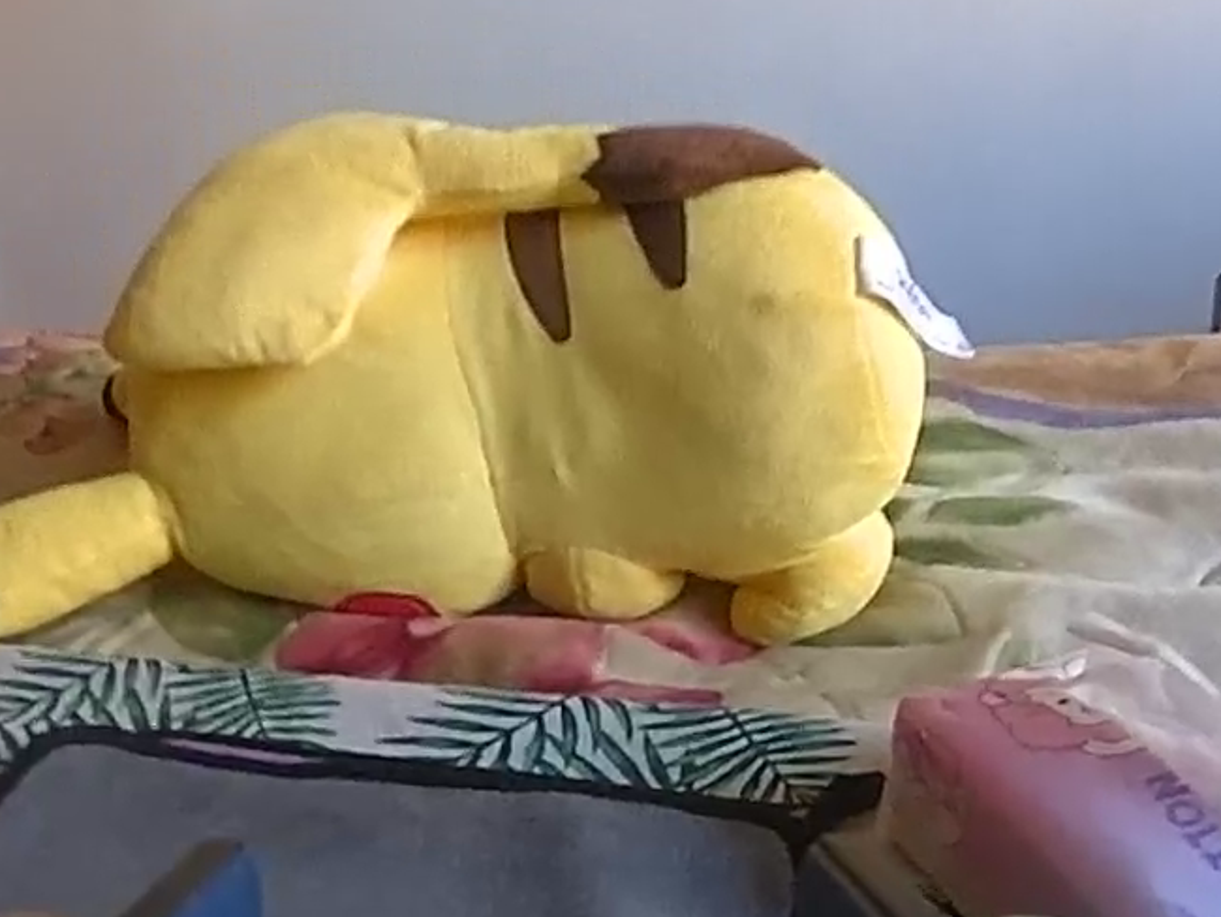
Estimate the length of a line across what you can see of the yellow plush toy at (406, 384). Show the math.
Physical size ≈ 21.7 cm
Edge pixels: (405, 119), (407, 594)
Apparent size = √((407 − 405)² + (594 − 119)²) = 475 px
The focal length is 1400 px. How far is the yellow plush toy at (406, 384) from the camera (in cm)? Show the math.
Distance from the camera = focal length × physical size ÷ apparent size = 1400 × 21.7 ÷ 475 = 64.0 cm
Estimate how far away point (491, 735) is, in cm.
51.5
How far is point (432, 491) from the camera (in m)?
0.612
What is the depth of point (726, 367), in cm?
57.0
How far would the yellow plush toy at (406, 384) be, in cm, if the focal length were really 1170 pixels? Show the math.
Distance from the camera = focal length × physical size ÷ apparent size = 1170 × 21.7 ÷ 475 = 53.5 cm
